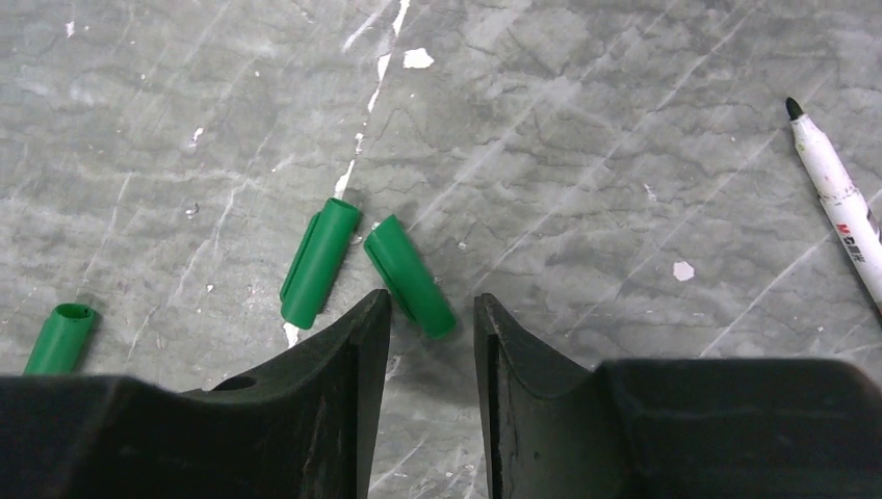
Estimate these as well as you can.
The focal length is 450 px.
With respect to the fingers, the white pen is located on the right.
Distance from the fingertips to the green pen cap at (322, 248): 3.9cm.
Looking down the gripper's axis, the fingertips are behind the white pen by 2.0cm.
